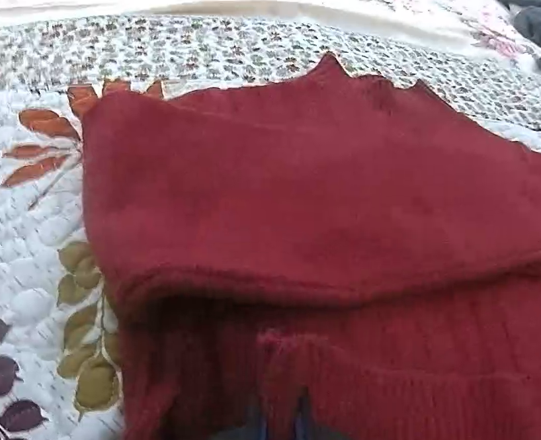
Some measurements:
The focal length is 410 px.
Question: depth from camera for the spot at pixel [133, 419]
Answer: About 14.0 cm from the camera.

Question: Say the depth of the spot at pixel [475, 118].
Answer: Close to 44.2 cm.

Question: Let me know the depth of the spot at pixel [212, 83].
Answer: Its depth is about 35.2 cm.

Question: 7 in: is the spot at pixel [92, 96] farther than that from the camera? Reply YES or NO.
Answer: YES.

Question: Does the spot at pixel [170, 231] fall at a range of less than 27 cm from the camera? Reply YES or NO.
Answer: YES.

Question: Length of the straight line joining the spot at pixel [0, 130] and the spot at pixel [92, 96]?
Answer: The distance is about 8.1 cm.

